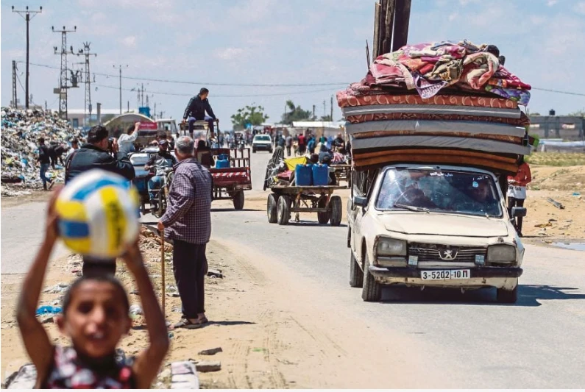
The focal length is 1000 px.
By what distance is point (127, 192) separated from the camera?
3328 millimetres

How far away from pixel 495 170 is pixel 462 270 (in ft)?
8.43

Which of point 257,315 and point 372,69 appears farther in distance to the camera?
point 372,69

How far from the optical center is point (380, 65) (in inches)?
543

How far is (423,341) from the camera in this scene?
9.24 m

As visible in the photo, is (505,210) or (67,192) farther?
(505,210)

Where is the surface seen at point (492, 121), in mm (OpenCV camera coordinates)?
(2688, -998, 13375)

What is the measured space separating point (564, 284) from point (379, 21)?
19.1ft

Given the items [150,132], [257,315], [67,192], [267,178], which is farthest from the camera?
[150,132]

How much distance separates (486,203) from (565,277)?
326 centimetres

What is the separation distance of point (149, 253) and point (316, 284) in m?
4.19

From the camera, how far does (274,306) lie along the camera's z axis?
11.5 m

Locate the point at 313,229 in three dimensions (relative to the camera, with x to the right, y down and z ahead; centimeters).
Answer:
(49, 81, 2383)

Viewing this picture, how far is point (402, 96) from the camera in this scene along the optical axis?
13.2m

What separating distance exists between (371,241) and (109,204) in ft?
27.8

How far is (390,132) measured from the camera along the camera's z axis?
525 inches

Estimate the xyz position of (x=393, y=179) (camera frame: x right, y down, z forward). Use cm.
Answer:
(128, -22, 1266)

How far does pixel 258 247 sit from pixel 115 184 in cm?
1616

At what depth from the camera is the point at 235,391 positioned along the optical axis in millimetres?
6973

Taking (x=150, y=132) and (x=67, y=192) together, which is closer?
(x=67, y=192)

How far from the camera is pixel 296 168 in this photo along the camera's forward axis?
24609 millimetres

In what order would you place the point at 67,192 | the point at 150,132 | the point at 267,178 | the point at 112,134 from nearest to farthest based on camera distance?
the point at 67,192
the point at 267,178
the point at 150,132
the point at 112,134

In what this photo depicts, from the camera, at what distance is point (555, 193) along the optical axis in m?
38.6
